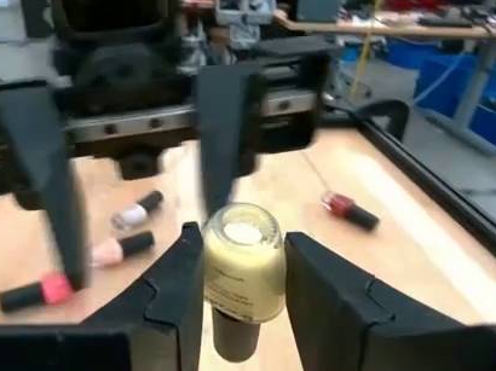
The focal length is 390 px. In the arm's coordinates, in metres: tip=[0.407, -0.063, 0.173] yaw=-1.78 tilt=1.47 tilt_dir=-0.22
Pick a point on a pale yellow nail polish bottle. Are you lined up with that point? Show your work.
Pale yellow nail polish bottle: at (238, 249)
Where the gripper would land if it went straight down: (240, 245)
Error right in the picture ≈ -0.002 m
Error up in the picture ≈ -0.014 m
Picture right, in the arm's axes = (cos(yaw), sin(yaw)) = (cos(-1.78), sin(-1.78)) = (-0.208, -0.978)
Picture up, in the arm's axes = (-sin(yaw), cos(yaw)) = (0.978, -0.208)
Move = error right × picture right + error up × picture up = -0.002 × (-0.208, -0.978) + (-0.014) × (0.978, -0.208) = (-0.013, 0.005) m
Goal = tip + move = (0.407, -0.063) + (-0.013, 0.005) = (0.394, -0.058) m
Distance to move = √((-0.013)² + 0.005²) = 0.014 m
Lined up (within 0.02 m)? 0.014 < 0.02, so yes
